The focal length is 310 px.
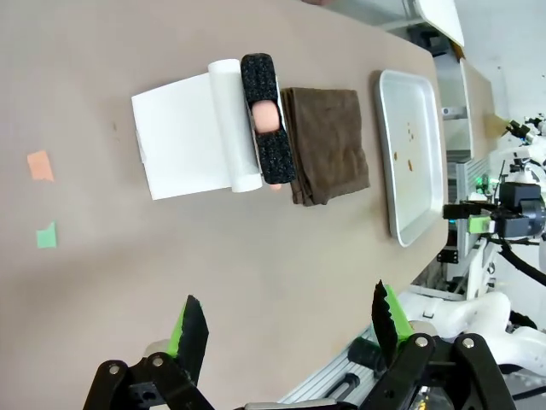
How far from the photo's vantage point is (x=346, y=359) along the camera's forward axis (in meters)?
0.816

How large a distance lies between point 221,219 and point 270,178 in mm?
166

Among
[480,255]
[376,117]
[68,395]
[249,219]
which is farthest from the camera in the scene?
[480,255]

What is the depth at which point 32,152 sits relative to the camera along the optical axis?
0.198 meters

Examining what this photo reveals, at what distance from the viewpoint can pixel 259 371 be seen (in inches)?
15.68

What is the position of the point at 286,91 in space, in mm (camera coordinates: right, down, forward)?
(10, -169, 378)

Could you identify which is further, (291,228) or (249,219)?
(291,228)

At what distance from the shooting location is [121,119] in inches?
9.86

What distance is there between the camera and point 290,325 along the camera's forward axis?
0.431 meters

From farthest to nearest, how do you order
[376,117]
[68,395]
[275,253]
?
[376,117] → [275,253] → [68,395]

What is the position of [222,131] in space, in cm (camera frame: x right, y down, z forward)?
(-4.5, -7.2, 23.7)

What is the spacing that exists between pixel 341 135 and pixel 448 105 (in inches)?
144.90

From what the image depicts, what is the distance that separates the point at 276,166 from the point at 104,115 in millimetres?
179

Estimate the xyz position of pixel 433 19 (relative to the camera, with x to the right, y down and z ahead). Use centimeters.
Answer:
(55.5, -72.2, 83.7)

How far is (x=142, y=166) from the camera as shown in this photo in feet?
0.886

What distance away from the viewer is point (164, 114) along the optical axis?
0.828ft

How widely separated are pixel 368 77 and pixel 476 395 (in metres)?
0.564

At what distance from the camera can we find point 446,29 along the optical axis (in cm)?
93.8

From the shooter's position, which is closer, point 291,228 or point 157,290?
point 157,290

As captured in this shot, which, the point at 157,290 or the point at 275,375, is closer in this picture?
the point at 157,290

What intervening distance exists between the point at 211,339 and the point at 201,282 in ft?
0.241

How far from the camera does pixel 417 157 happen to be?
0.686m

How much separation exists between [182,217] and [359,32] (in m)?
0.471
